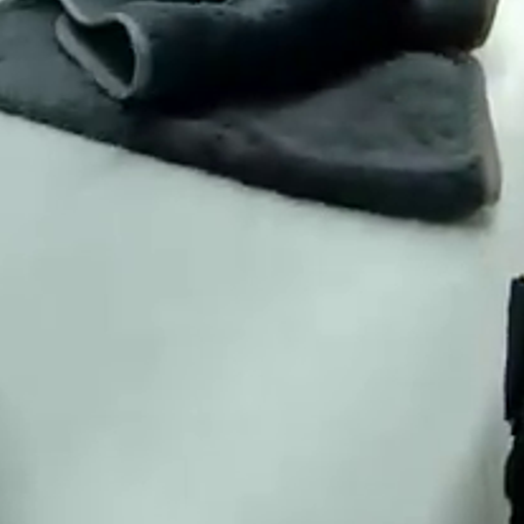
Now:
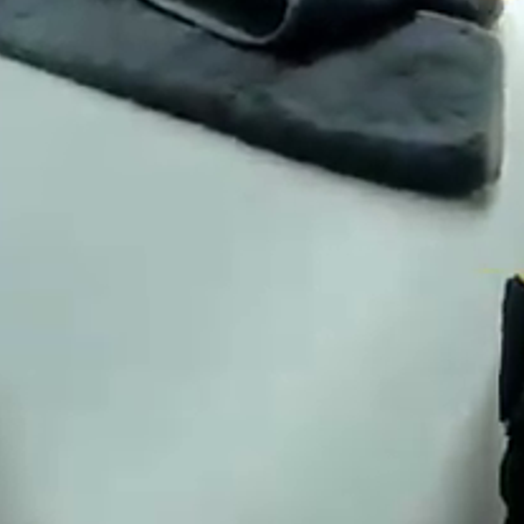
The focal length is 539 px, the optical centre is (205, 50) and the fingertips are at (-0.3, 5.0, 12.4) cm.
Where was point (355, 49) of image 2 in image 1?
[343, 79]
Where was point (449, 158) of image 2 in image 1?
[449, 183]
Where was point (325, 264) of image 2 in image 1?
[319, 293]
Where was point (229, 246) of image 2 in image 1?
[221, 284]
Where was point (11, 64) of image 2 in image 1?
out of view
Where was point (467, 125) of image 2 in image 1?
[460, 147]
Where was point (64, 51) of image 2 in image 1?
[39, 96]
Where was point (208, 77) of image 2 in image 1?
[193, 117]
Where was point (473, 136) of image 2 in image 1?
[472, 159]
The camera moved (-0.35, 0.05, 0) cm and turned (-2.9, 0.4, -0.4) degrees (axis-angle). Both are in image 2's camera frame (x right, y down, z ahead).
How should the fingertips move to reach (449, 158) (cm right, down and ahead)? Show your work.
In image 1: (449, 183)
Lens distortion: too large to triangulate
Depth ≈ 19.6 cm
Right of the camera ≈ 9.7 cm
Down from the camera ≈ 4.3 cm
Offset = (right, down, depth) − fingertips = (9.7, 4.3, 19.6) − (-0.3, 5.0, 12.4) = (10.0, -0.7, 7.2) cm
Between the fingers? no
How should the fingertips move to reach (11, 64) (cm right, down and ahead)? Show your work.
In image 1: out of view, so can't triangulate
Depth ≈ 28.4 cm
Right of the camera ≈ -10.7 cm
Down from the camera ≈ 0.8 cm
Offset = (right, down, depth) − fingertips = (-10.7, 0.8, 28.4) − (-0.3, 5.0, 12.4) = (-10.4, -4.2, 16.0) cm
Between the fingers? no
